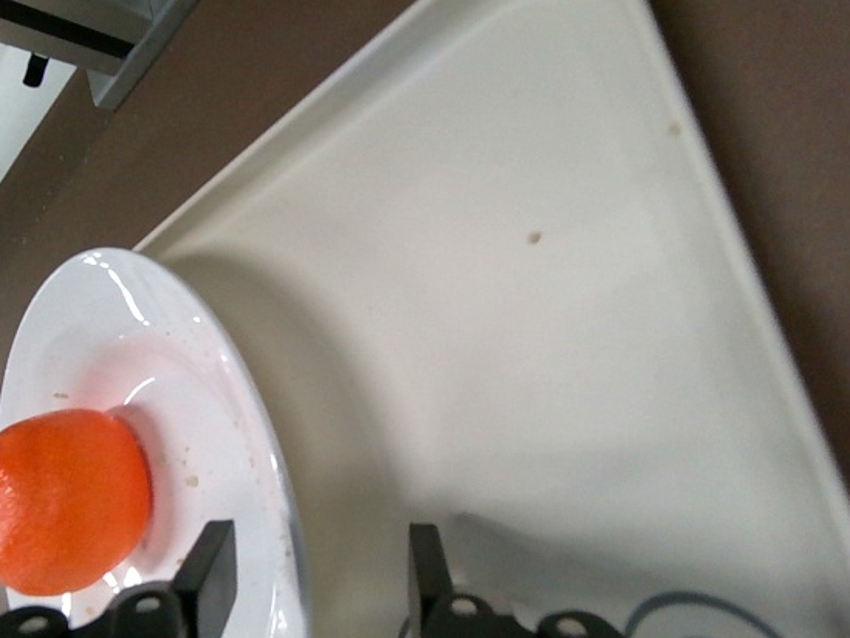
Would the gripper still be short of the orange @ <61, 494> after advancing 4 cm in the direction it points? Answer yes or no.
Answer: yes
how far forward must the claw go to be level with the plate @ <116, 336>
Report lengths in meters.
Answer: around 0.084 m
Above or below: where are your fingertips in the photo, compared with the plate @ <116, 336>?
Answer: below
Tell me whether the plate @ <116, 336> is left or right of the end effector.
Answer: left
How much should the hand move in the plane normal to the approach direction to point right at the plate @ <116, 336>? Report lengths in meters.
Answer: left 0.087 m / up 0.051 m
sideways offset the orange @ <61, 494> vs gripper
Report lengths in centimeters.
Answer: left 9.9 cm
